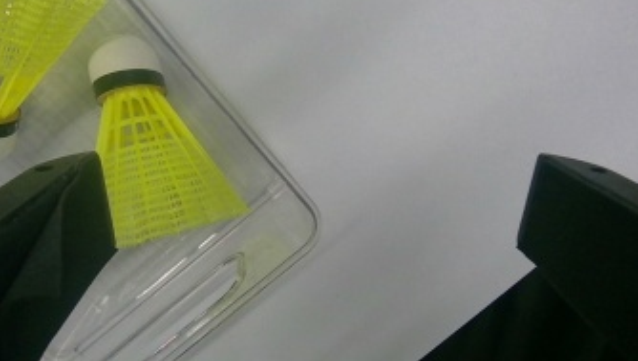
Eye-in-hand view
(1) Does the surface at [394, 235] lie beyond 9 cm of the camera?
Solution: Yes.
